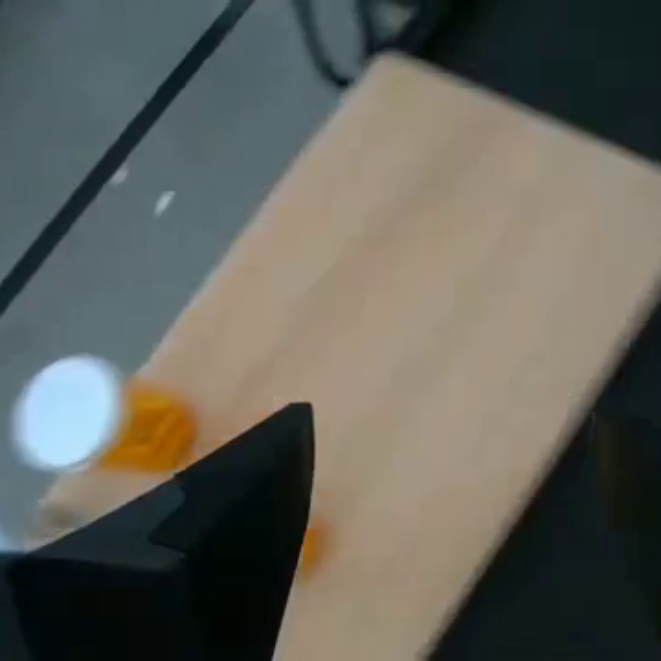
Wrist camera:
For the next grasp on the white cap near <100, 417>, shift left or shift right?

left

how far forward must the claw go to be level with the white cap near <100, 417>

0.11 meters

